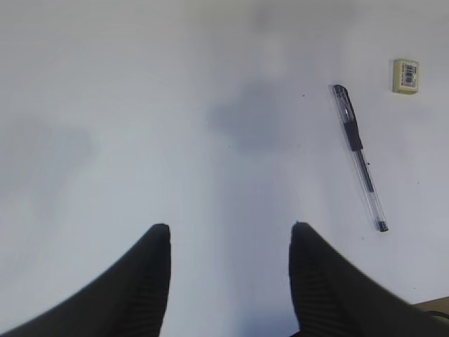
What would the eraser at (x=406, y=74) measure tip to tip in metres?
0.035
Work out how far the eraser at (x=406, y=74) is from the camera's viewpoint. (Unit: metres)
0.354
